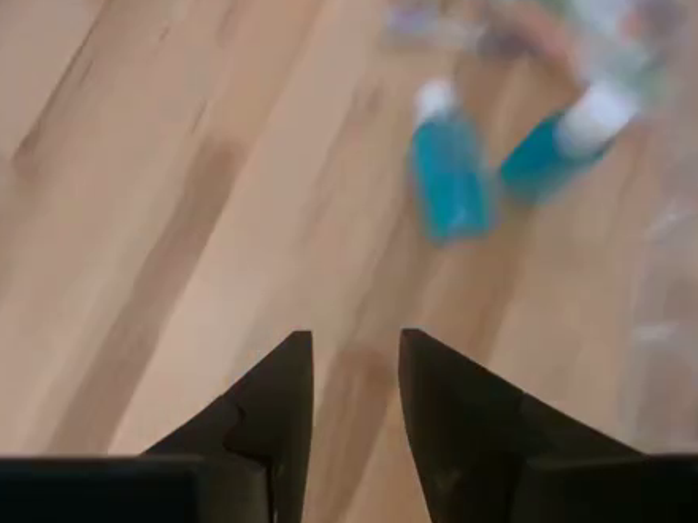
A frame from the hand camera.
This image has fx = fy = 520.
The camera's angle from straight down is 14 deg.
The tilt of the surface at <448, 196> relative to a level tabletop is 19 deg.
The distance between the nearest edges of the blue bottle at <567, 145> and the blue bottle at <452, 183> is 0.9 cm.
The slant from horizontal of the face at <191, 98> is 0 deg.
